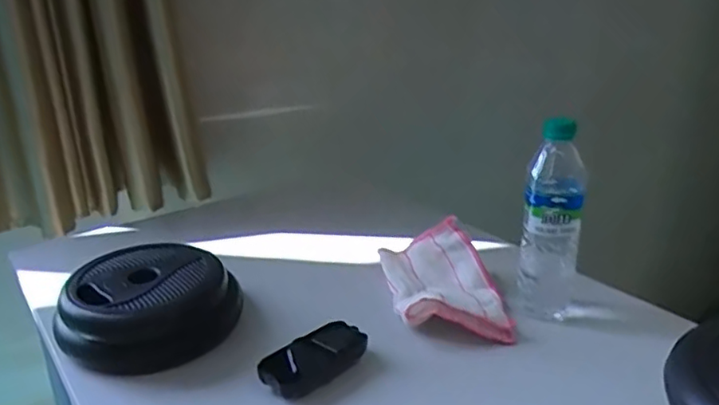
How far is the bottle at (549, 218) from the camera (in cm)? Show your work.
Endpoints: (565, 117), (538, 318)
True span ≈ 22.4 cm
Apparent span = √((565 - 538)² + (318 - 117)²) = 203 px
Focal length ≈ 600 px
Distance from the camera = focal length · true span / apparent span = 600 · 22.4 / 203 = 66.2 cm
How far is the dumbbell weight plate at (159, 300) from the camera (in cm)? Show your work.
Endpoints: (53, 333), (237, 281)
True span ≈ 20.8 cm
Apparent span = √((237 - 53)² + (333 - 281)²) = 191 px
Distance from the camera = focal length · true span / apparent span = 600 · 20.8 / 191 = 65.3 cm
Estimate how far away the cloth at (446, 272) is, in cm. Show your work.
Endpoints: (450, 215), (511, 344)
True span ≈ 16.8 cm
Apparent span = √((511 - 450)² + (344 - 215)²) = 143 px
Distance from the camera = focal length · true span / apparent span = 600 · 16.8 / 143 = 70.5 cm
